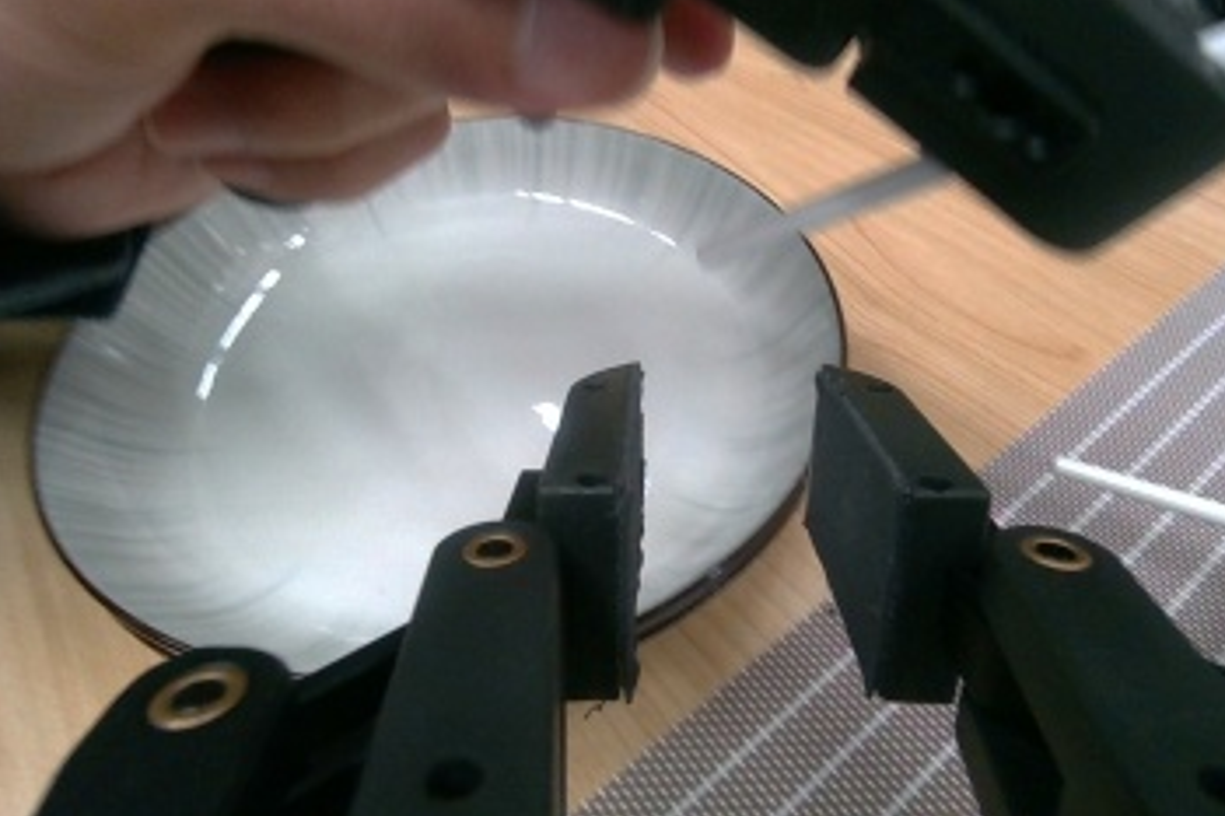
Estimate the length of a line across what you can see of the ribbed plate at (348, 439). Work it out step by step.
True size: about 17.2 cm
Opposite edges: (33, 442), (842, 342)
Apparent size = sqrt((842 - 33)^2 + (442 - 342)^2) = 815 px
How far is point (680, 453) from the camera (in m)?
0.184
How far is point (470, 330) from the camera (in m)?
0.216
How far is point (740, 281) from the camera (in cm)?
20.8
